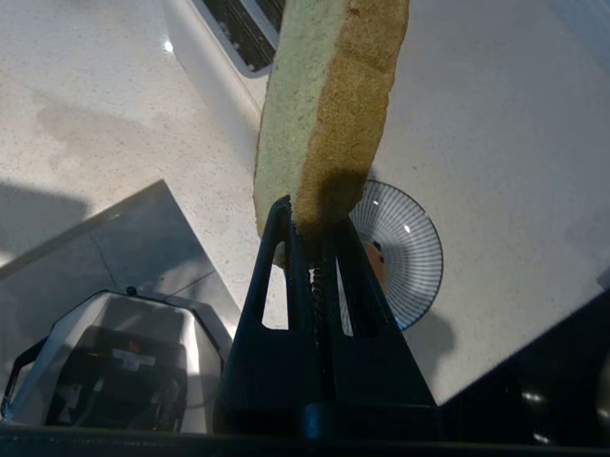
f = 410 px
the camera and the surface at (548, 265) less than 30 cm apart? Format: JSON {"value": false}
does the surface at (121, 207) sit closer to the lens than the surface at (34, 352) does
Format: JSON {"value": true}
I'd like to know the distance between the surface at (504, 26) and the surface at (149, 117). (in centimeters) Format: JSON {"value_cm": 49.0}
